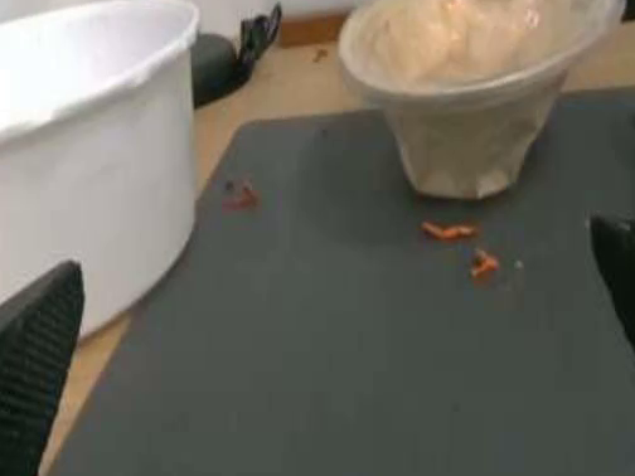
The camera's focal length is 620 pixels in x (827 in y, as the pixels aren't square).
As seen in the photo, which lies farther from the camera: pixel <629, 474> or pixel <369, 317>?
pixel <369, 317>
Between pixel <48, 147> and pixel <30, 418>, what's closest to the camera?
pixel <30, 418>
Work out which of pixel <87, 73> and pixel <107, 160> is closer to the camera.
pixel <107, 160>
I want to know how far pixel <369, 317> is from pixel <30, 418>. Answer in centimeters.
around 19.7 centimetres
